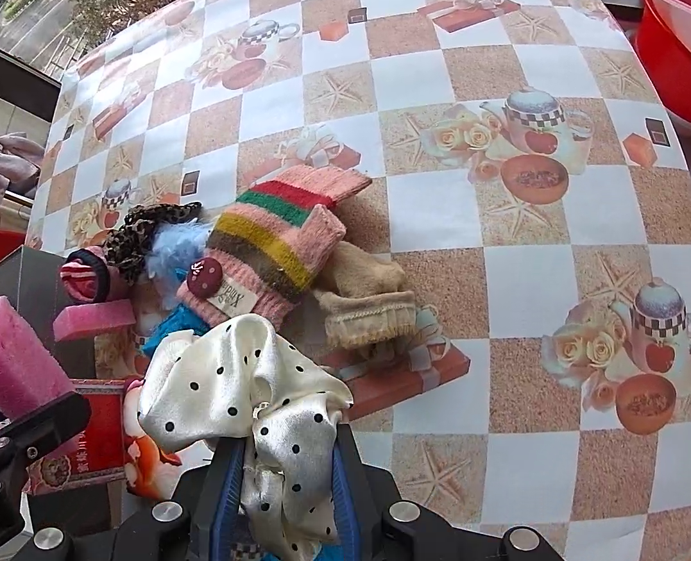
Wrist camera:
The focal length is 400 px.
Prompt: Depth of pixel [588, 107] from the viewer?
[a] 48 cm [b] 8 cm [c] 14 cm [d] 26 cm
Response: [d]

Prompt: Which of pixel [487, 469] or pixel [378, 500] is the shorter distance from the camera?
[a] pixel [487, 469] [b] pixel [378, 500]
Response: [b]

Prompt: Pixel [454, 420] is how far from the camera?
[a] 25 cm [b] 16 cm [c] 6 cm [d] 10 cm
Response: [a]

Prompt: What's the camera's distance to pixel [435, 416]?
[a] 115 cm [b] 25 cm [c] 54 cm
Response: [b]

